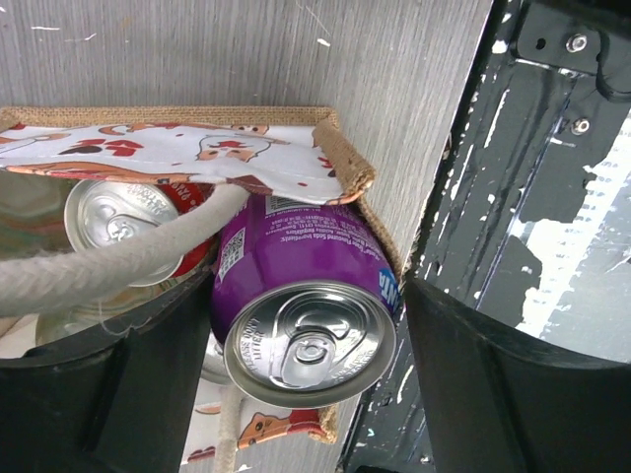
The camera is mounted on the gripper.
Input: Determine whether the can at (306, 291) is within 2 centimeters of the end-effector fingertips.
Options: No | Yes
Output: No
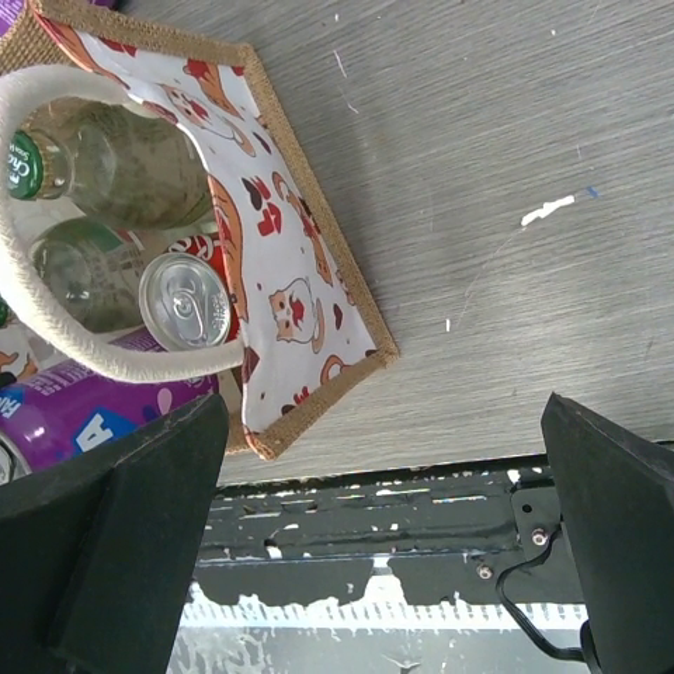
Input: Determine whether the purple can at (38, 421) is within 30 centimeters of the end-effector fingertips.
Options: Yes | No
Output: Yes
